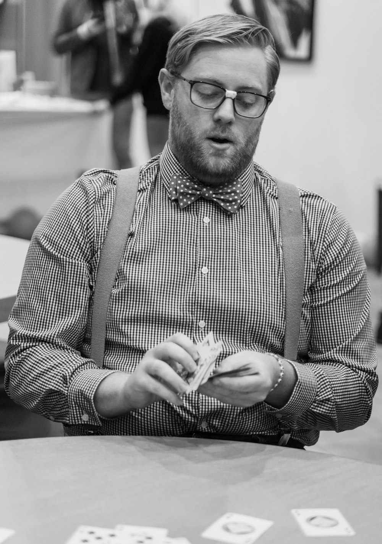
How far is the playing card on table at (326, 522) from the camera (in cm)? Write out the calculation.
Edges: (291, 511), (354, 534)
Physical size: about 8.6 cm
Size in pixels = sqrt((354 - 291)^2 + (534 - 511)^2) = 67 px
Focal length: about 1480 px
Distance = focal length * physical size / size in pixels = 1480 * 8.6 / 67 = 190.0 cm
